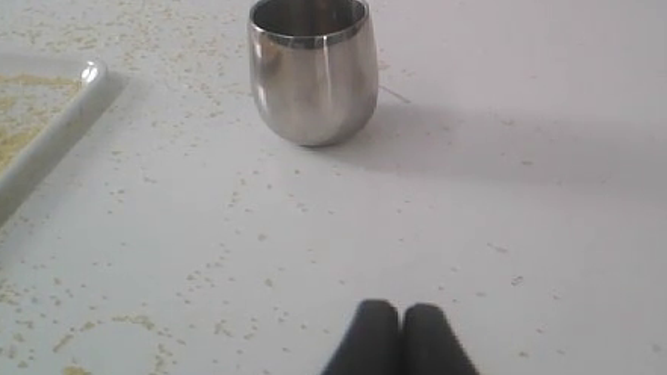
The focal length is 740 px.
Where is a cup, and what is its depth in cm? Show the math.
Position in the image: (312, 64)
Edges: (250, 68), (377, 68)
Size in the image = 377 - 250 = 127 px
Real size ≈ 7.7 cm
Distance from the camera = focal length · real size / size in the image = 740 · 7.7 / 127 = 44.9 cm
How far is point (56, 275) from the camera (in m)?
0.371
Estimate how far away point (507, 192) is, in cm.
42.4
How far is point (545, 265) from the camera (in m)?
0.375
